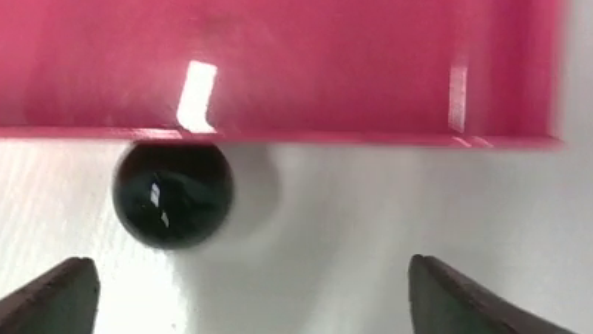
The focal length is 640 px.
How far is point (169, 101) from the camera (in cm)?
18.0
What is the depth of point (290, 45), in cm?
17.2
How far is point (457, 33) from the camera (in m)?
0.17
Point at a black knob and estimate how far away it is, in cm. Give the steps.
Location: (173, 179)
Endpoints: (112, 195), (232, 198)
Apparent size = sqrt((232 - 112)^2 + (198 - 195)^2) = 120 px
True size ≈ 2.8 cm
Distance from the camera = focal length * true size / apparent size = 640 * 2.8 / 120 = 14.9 cm
